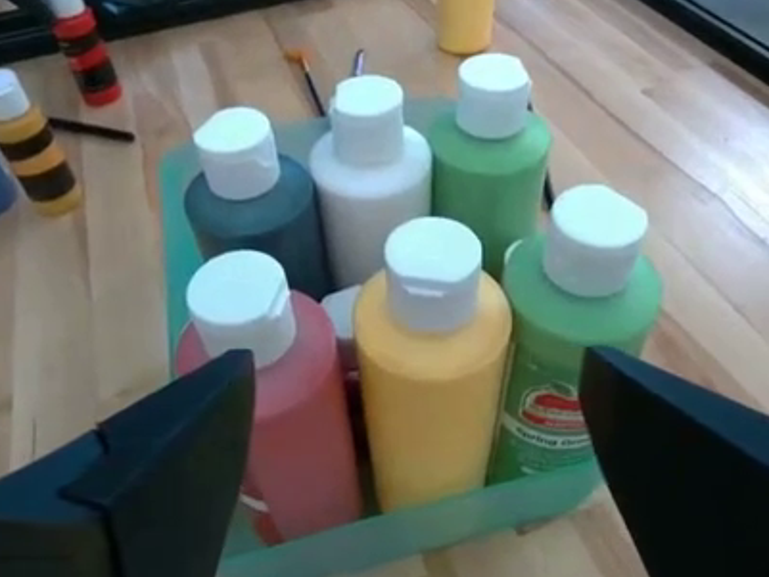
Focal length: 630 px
<question>Want the white cap @ (238, 298) closer to the image centre? Push it from which side, right or left?
a: right b: left</question>
<answer>b</answer>
<question>With x counting up from the image's left edge, would assigning the yellow bottle @ (430, 303)'s x to the white cap @ (238, 298) by mistake give an x that is too small or too large?
a: too large b: too small</question>
<answer>a</answer>
